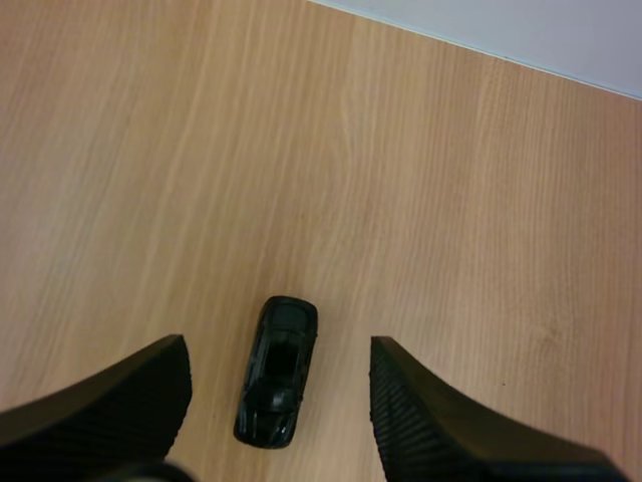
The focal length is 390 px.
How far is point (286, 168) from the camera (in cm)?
21.0
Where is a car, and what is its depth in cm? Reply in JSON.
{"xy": [276, 371], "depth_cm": 16.8}
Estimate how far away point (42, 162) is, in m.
0.189
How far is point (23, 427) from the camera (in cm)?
6.5
